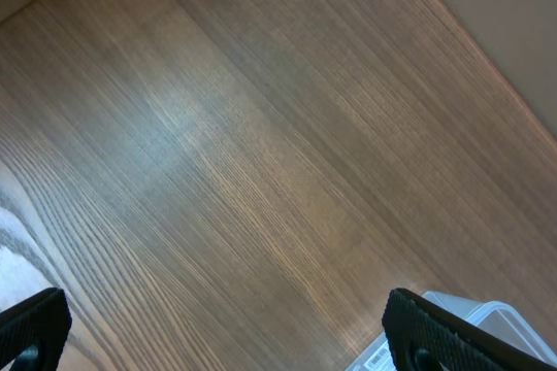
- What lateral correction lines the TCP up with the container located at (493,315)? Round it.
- right 25cm
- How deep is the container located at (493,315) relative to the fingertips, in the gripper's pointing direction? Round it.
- about 15cm
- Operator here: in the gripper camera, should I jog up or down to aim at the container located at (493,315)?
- down
